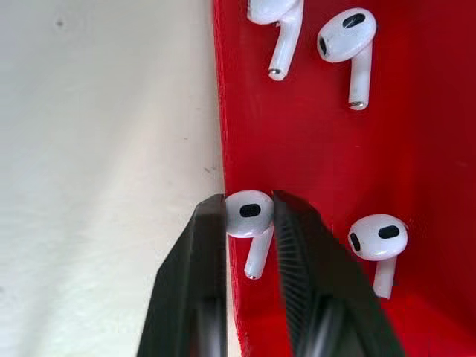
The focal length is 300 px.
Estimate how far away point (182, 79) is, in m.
0.109
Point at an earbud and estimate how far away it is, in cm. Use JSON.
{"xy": [346, 37], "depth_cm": 9.9}
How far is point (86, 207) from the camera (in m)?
0.111
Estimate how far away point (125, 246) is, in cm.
11.4
